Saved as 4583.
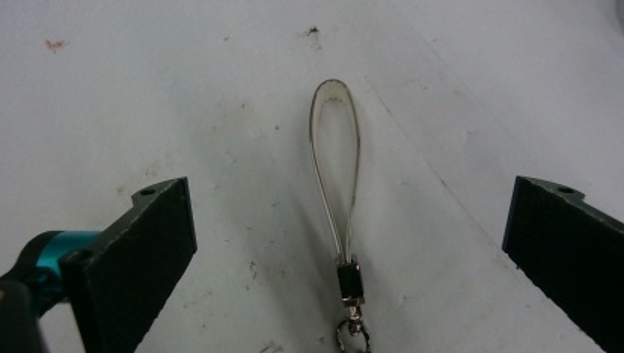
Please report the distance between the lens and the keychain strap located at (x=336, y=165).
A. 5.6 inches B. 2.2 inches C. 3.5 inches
A
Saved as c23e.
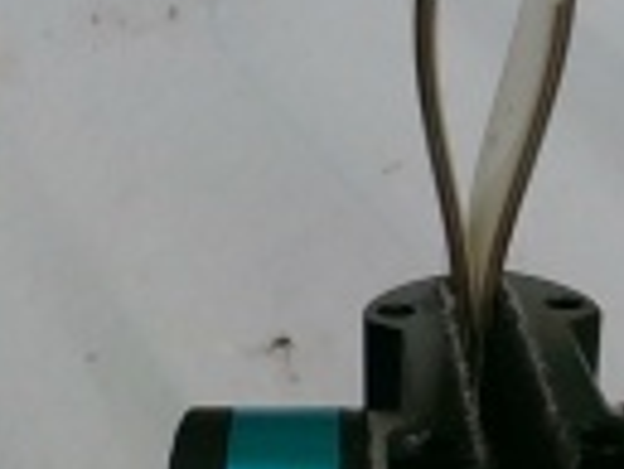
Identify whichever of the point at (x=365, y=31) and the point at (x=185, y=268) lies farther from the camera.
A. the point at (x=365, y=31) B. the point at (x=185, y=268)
A
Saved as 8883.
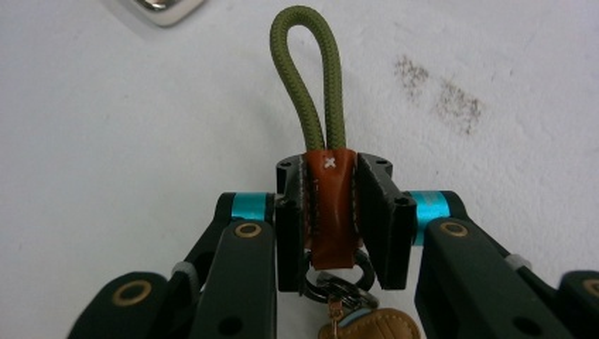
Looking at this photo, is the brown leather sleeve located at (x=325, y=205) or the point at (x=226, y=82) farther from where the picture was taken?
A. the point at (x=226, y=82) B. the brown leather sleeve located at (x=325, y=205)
A
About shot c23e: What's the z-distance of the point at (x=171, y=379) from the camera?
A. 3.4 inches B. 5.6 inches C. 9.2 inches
C
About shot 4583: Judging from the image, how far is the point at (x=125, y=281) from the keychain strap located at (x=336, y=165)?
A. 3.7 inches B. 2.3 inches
A
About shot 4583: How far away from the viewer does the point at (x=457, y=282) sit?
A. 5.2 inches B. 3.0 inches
A
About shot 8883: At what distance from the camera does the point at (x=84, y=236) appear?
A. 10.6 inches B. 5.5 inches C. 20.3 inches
B
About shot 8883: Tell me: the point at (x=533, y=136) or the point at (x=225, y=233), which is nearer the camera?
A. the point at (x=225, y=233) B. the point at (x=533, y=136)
A
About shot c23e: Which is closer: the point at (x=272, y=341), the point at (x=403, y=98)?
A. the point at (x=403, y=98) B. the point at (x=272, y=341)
B
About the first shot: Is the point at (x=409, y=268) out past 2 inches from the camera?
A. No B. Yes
B
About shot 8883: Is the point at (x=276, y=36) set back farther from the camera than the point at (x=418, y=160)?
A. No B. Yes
A
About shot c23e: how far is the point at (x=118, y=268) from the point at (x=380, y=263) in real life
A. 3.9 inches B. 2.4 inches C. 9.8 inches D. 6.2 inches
B
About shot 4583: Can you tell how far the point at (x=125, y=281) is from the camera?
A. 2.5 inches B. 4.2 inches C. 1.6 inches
A
